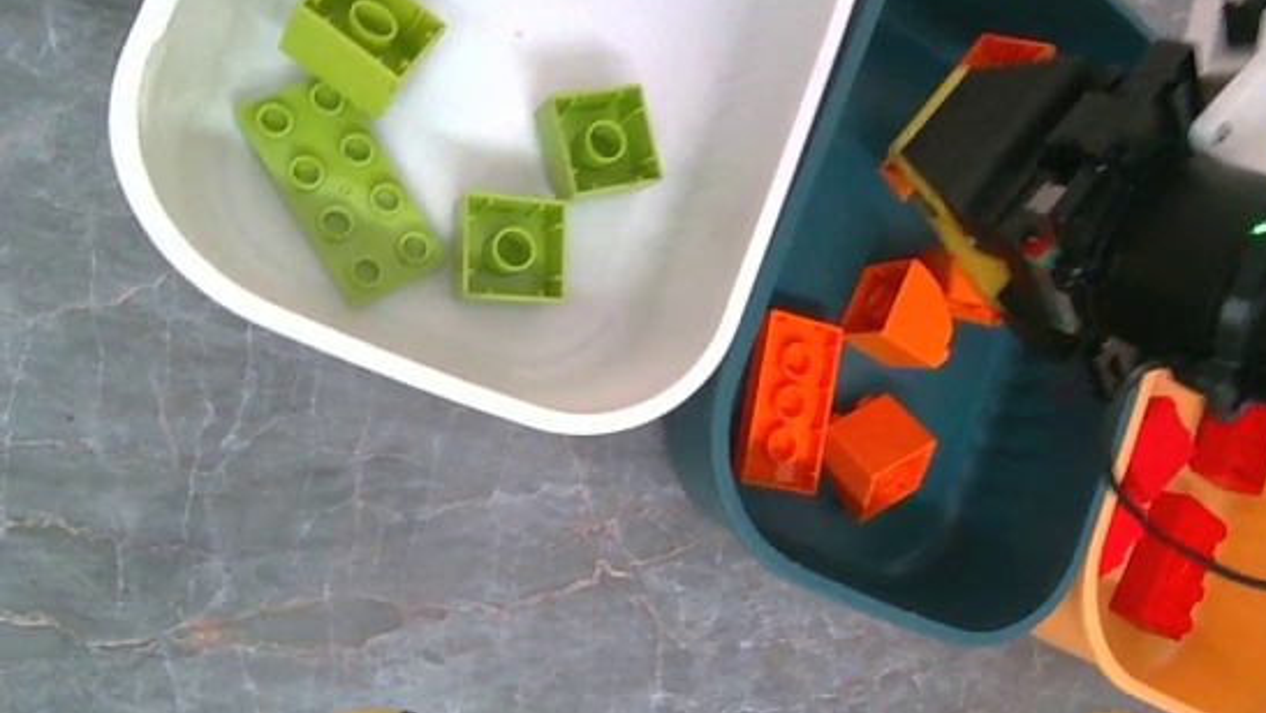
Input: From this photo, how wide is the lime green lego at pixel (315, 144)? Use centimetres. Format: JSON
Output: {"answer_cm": 3}
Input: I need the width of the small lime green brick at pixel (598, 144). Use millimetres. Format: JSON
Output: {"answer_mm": 35}
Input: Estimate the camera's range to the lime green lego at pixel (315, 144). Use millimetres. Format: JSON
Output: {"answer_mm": 263}
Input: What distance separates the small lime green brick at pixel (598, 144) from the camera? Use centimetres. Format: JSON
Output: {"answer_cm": 29}
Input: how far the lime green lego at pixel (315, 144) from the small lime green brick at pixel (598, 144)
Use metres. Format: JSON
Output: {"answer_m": 0.08}
